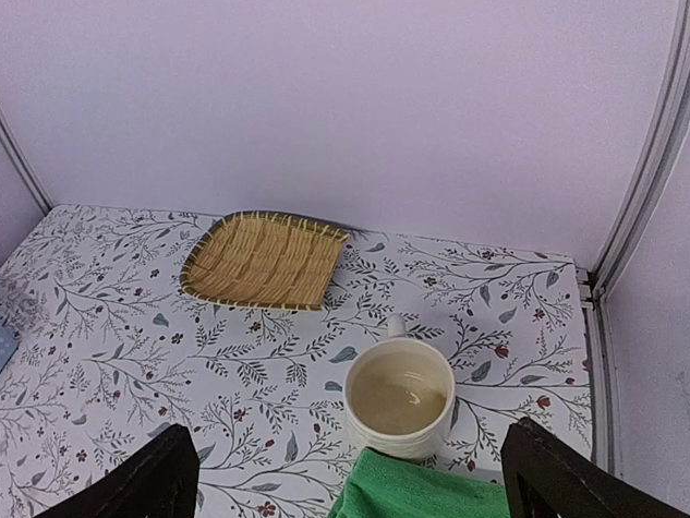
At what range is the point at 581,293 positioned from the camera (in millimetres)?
422

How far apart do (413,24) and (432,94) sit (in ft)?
0.258

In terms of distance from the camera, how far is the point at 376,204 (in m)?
0.493

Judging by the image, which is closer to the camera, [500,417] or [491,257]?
[500,417]

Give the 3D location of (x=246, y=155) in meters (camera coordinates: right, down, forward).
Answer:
(-0.137, -0.144, 0.494)

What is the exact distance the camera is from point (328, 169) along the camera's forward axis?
474 mm

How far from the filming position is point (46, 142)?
59.1cm

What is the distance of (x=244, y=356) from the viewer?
1.334 feet

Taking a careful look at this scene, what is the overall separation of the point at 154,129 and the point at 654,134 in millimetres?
671

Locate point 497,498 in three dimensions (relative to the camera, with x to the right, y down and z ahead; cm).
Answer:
(12.4, 19.5, 24.2)

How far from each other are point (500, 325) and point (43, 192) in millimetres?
1034

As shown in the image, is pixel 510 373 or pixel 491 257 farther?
pixel 491 257

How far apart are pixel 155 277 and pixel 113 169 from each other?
258mm

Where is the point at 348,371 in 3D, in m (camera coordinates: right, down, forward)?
(0.003, 0.090, 0.290)

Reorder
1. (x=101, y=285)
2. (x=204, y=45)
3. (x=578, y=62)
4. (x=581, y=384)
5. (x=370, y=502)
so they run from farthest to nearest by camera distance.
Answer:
(x=101, y=285) > (x=204, y=45) > (x=581, y=384) > (x=578, y=62) > (x=370, y=502)

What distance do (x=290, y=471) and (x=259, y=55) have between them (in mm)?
446

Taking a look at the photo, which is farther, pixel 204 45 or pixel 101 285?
pixel 101 285

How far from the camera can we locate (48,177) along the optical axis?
2.216 ft

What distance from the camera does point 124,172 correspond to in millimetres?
591

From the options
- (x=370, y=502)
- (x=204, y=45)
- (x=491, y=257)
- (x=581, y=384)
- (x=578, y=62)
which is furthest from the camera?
(x=491, y=257)

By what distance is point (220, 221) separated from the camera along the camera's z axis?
0.529 meters

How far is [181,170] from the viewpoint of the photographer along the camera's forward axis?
548mm

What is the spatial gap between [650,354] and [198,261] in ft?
1.881
